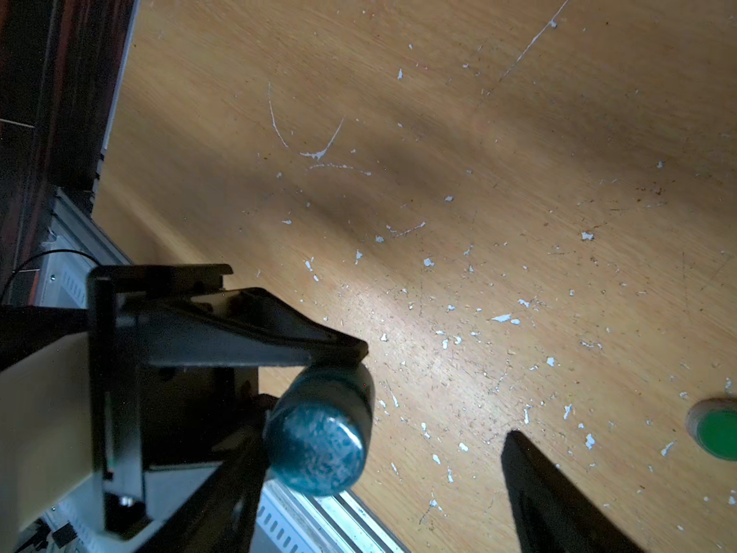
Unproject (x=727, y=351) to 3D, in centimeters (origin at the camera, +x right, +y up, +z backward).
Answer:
(23.0, -4.5, -19.2)

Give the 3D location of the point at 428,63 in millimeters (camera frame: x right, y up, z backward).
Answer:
(49, 161, -249)

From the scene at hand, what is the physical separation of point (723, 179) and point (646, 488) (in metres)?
0.201

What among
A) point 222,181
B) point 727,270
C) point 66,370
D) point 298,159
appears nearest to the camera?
point 66,370

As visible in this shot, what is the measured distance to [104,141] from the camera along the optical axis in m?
0.475

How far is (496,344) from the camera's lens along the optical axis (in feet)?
0.820

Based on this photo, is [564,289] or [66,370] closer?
[66,370]

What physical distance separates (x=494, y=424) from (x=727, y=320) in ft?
0.542

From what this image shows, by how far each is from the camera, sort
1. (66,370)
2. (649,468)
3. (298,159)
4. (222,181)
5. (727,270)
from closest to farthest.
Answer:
(66,370), (727,270), (649,468), (298,159), (222,181)

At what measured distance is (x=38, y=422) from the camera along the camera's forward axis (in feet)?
0.331

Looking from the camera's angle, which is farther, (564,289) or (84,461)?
(564,289)

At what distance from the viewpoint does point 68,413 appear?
0.112 metres

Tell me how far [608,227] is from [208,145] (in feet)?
1.292

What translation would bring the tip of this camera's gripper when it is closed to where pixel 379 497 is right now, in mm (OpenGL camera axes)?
(8, -157, -218)

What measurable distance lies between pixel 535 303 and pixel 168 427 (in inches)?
9.36

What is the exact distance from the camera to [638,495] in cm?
22.0

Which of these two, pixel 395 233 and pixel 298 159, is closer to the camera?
pixel 395 233

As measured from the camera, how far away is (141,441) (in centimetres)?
11.5

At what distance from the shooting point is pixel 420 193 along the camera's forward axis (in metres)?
0.263

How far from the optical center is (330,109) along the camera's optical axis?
0.950 ft

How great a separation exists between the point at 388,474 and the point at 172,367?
0.253 metres

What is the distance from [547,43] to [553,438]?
274 mm

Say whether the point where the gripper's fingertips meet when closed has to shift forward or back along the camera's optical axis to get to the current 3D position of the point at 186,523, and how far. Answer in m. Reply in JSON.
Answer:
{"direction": "back", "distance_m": 0.029}

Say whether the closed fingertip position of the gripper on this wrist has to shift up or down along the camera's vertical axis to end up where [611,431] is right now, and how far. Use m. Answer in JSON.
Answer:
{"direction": "down", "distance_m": 0.056}

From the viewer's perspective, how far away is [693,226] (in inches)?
7.57

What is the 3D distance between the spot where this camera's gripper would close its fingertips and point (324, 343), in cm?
4.1

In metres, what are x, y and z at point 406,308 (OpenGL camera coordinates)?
(0.035, -0.027, -0.279)
